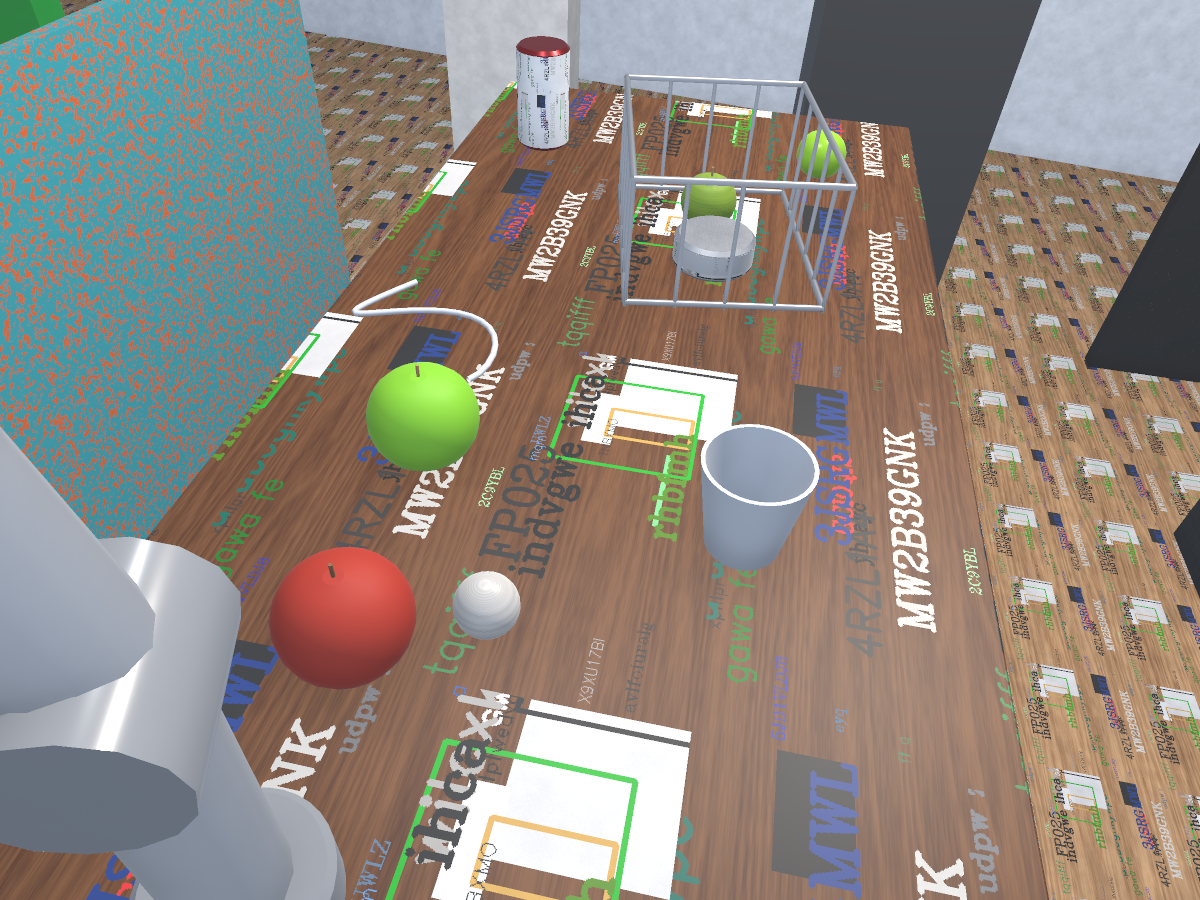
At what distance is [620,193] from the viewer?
96.9 cm

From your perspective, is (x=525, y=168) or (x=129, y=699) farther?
(x=525, y=168)

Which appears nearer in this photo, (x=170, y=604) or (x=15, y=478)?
(x=15, y=478)

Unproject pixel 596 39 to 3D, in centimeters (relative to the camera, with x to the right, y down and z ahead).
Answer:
(-1.5, -177.0, 363.2)

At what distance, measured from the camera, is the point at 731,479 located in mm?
609

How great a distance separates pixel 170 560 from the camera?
0.955 ft

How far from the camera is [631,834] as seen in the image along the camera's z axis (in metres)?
0.45

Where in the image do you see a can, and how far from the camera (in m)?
[714, 248], 0.854 m

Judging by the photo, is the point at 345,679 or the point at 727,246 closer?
the point at 345,679

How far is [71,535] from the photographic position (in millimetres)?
239

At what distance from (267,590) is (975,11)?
1.71 meters

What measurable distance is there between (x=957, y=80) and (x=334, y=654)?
175.8 cm

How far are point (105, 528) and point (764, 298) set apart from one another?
0.83m

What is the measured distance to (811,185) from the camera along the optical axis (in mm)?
746

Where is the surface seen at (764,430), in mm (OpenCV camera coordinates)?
(114, -14, 586)

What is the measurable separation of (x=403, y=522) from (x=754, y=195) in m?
0.64

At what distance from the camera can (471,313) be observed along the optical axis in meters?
0.80

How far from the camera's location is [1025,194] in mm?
3086
